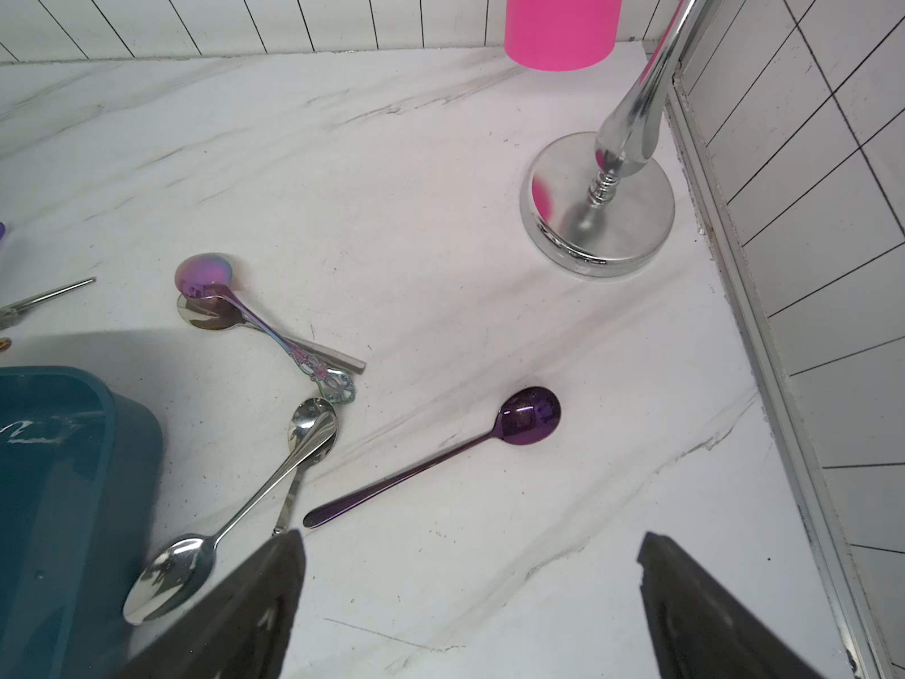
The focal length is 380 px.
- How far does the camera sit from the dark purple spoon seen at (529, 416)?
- 11.4 inches
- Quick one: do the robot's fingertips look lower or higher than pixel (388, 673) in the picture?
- higher
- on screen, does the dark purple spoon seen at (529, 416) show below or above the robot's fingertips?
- above
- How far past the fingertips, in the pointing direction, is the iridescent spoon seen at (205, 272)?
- 10.1 inches
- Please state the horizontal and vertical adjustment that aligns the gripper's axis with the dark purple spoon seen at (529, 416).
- right 1.7 inches and down 3.6 inches
